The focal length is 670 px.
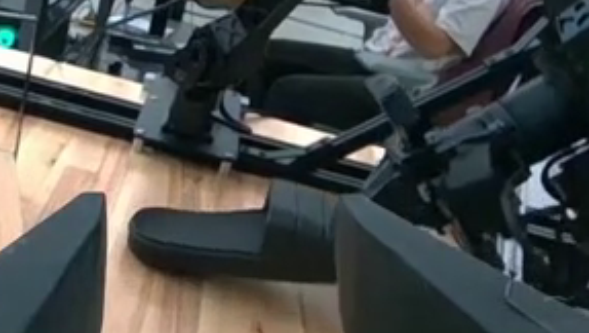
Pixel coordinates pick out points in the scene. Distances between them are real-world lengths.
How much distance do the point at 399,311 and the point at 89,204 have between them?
4.6 cm

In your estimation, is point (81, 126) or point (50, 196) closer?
point (50, 196)

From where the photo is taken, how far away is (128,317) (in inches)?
21.06

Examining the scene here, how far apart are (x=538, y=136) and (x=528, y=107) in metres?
0.023

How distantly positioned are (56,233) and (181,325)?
1.584 feet

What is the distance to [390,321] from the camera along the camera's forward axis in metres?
0.089

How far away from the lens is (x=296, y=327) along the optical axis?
23.43 inches

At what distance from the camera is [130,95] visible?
34.40 inches

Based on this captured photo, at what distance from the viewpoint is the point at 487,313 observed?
0.073 meters

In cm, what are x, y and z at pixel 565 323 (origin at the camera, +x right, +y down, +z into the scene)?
(2.6, 1.5, 7.2)

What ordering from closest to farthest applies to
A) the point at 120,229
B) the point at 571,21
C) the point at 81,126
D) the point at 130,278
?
1. the point at 571,21
2. the point at 130,278
3. the point at 120,229
4. the point at 81,126

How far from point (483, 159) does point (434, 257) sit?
1.506 feet

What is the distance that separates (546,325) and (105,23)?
2.413 metres

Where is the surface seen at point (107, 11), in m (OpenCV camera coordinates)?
(-0.683, -0.566, 2.325)

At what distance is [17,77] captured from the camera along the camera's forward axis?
819 millimetres

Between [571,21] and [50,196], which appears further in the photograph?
[50,196]

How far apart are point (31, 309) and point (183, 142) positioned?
0.730m

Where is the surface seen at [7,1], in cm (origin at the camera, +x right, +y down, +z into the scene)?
(-97.3, -55.9, 209.4)

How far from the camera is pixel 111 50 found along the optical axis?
2374mm

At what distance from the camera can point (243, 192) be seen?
30.38 inches

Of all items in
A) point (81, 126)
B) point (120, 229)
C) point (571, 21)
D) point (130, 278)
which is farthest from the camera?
point (81, 126)

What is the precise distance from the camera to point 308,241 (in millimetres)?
595
